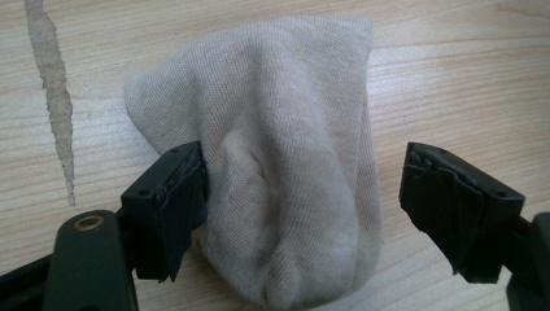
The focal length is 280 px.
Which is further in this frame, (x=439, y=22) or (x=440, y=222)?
(x=439, y=22)

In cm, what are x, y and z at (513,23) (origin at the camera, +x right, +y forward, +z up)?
(12.0, 14.1, 6.6)

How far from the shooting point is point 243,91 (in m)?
0.082

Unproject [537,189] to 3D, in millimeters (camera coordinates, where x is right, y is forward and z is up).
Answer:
(128, 137, -17)

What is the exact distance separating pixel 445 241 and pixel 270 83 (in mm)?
65

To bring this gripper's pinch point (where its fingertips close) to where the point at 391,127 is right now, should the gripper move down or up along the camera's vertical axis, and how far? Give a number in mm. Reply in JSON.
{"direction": "up", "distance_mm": 20}

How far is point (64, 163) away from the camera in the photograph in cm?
10.3

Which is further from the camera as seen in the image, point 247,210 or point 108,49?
point 108,49

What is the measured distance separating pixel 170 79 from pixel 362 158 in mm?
67

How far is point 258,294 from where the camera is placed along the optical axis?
0.264ft

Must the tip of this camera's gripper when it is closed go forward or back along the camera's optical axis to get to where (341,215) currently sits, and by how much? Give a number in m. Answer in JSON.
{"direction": "back", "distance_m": 0.037}

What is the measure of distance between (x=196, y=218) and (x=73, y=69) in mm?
78

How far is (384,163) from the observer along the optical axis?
125mm

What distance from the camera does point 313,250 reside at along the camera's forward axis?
0.245ft

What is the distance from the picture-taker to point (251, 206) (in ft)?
0.263

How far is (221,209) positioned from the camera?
0.081m

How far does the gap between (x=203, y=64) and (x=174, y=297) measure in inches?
3.40

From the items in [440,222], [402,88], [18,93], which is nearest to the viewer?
[440,222]

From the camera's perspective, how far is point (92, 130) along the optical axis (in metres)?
0.106

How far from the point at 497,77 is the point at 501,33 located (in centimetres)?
2.3

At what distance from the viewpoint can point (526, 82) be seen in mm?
140

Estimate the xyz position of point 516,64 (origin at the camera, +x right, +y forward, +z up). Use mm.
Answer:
(121, 140, 46)

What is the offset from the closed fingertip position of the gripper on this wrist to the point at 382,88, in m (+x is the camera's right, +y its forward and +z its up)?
(0.039, 0.014, 0.038)

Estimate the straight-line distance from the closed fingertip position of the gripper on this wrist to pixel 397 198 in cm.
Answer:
4.8

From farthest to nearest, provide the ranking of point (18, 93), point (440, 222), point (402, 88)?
1. point (402, 88)
2. point (18, 93)
3. point (440, 222)

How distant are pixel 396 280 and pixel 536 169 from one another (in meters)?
0.091
